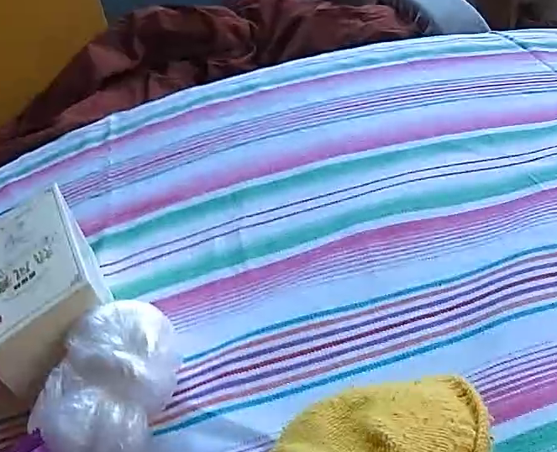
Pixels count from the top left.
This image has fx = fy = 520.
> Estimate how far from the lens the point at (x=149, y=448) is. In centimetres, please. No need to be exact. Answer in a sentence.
The distance between the lens and the point at (x=149, y=448) is 17 centimetres.
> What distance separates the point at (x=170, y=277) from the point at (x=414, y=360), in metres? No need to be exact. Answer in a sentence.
The point at (x=170, y=277) and the point at (x=414, y=360) are 0.12 metres apart.
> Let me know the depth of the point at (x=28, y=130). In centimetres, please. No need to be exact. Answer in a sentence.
Seen from the camera, the point at (x=28, y=130) lies at a depth of 45 centimetres.
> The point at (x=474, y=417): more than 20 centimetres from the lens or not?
No
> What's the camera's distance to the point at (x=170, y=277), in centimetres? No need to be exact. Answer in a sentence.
From where the picture was taken, the point at (x=170, y=277) is about 24 centimetres away.
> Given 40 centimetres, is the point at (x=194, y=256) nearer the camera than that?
Yes
